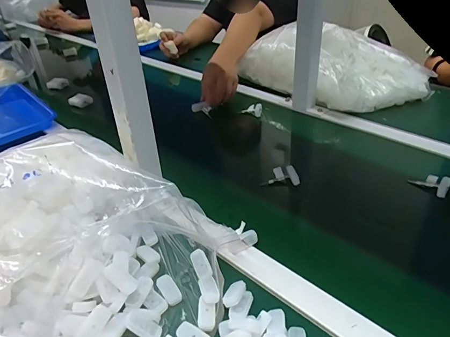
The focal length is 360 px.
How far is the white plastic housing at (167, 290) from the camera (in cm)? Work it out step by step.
Edge pixels: (160, 276), (178, 303)
Real span ≈ 3.9 cm
Span in pixels = √((178 - 160)² + (303 - 276)²) = 32 px
Distance = focal length × real span / span in pixels = 360 × 3.9 / 32 = 43.9 cm
